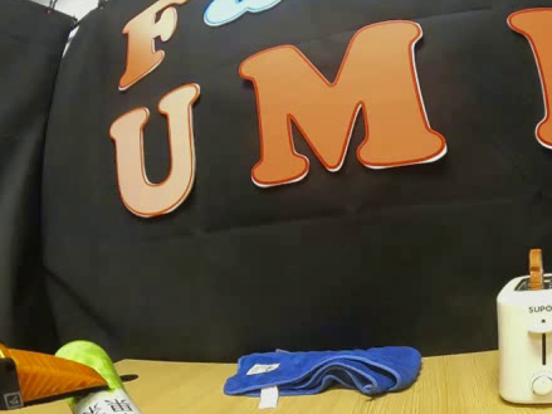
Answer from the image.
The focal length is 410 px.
depth of the cream toaster at (545, 339) about 14.3 inches
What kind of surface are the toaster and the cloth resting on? They are on a light wood-look tabletop.
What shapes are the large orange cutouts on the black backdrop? Capital letters
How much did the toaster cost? Can't tell from the photo
How far away from the viewer does the folded blue cloth at (322, 370) sit? about 23.8 inches
